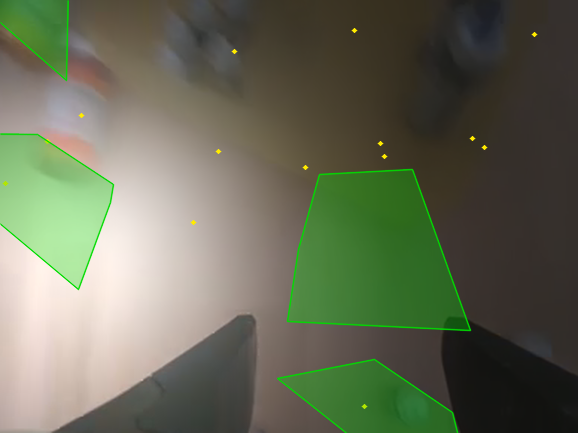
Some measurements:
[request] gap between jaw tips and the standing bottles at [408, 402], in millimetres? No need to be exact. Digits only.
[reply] 191
